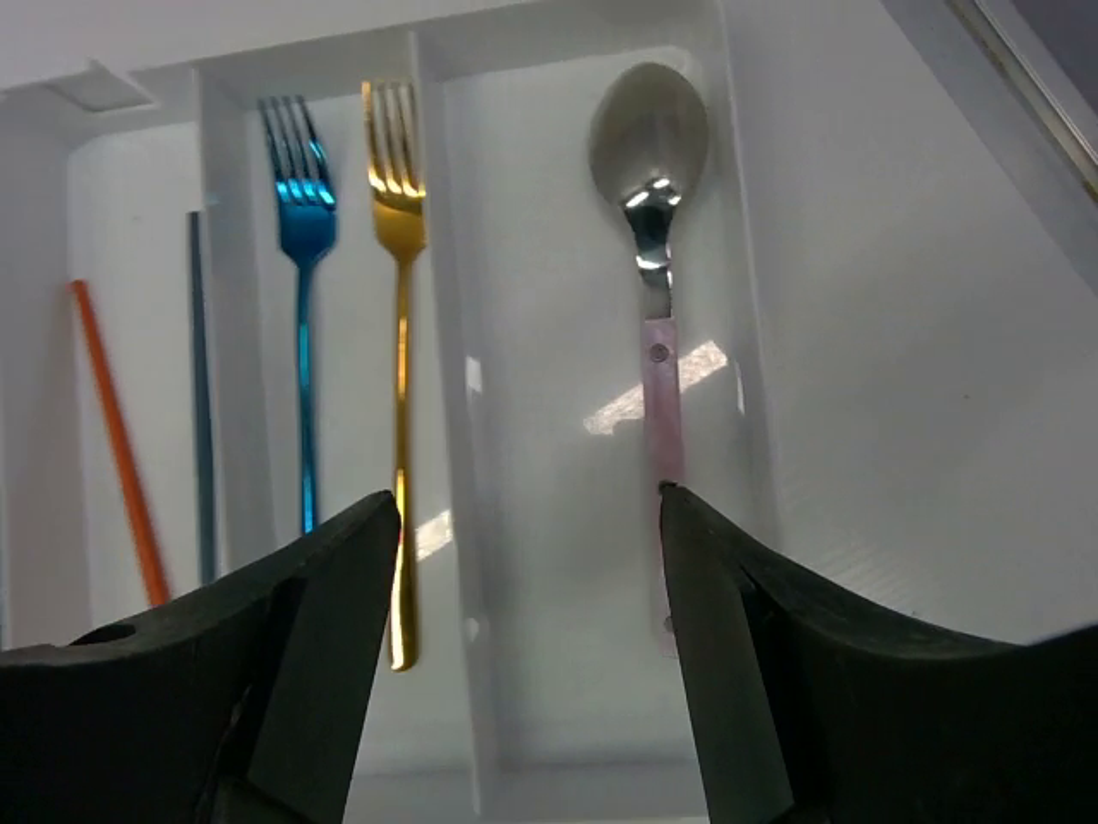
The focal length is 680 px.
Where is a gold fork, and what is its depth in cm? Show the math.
Pixel: (386, 102)
Opposite edges: (390, 83), (418, 649)
Apparent size = √((418 - 390)² + (649 - 83)²) = 567 px
Real size ≈ 21.0 cm
Depth = focal length · real size / apparent size = 680 · 21.0 / 567 = 25.2 cm
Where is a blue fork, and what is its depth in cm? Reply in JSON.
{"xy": [299, 163], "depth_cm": 25.4}
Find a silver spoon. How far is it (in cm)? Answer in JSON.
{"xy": [649, 129], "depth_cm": 24.3}
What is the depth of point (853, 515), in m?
0.234
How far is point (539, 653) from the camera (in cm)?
24.3
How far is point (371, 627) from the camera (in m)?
0.126
